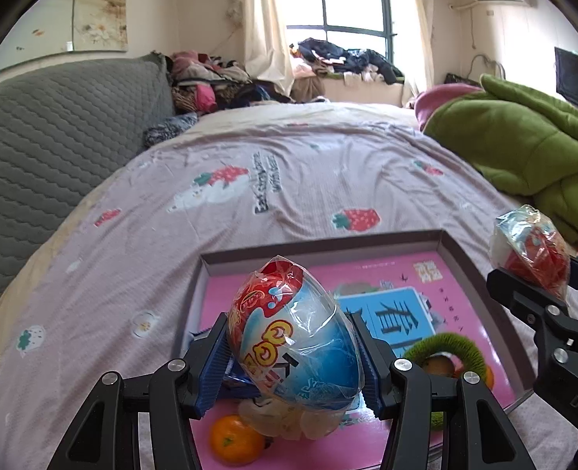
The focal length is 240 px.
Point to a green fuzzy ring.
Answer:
(445, 347)

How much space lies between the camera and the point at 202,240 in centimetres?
31.9

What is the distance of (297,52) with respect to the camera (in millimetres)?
2126

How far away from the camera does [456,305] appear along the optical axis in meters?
0.201

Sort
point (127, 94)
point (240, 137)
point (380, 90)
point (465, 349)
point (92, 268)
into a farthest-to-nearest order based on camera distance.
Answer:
point (380, 90) → point (127, 94) → point (240, 137) → point (92, 268) → point (465, 349)

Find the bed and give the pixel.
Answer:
[296, 171]

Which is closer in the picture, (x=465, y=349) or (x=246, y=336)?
(x=246, y=336)

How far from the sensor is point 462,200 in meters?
0.362

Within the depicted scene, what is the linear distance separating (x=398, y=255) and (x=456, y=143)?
533 mm

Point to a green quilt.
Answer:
(531,144)

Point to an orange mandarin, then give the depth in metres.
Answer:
(234, 441), 0.107 metres

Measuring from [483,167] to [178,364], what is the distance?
70.2 cm

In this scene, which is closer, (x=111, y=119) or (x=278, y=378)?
(x=278, y=378)

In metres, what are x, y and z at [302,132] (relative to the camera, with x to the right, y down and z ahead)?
(0.039, -0.314, 0.689)

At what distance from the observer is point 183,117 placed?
1168mm

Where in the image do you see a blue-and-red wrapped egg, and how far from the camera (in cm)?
(292, 335), 7.5 cm

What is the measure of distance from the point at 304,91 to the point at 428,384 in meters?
2.646

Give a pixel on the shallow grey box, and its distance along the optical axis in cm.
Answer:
[449, 241], 25.0 cm

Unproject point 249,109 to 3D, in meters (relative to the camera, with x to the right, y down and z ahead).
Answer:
(-0.240, -0.762, 1.311)

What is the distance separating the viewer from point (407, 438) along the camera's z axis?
0.126 feet

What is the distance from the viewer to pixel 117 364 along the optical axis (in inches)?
6.72

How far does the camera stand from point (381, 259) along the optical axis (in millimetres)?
266

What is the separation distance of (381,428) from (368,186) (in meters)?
0.374
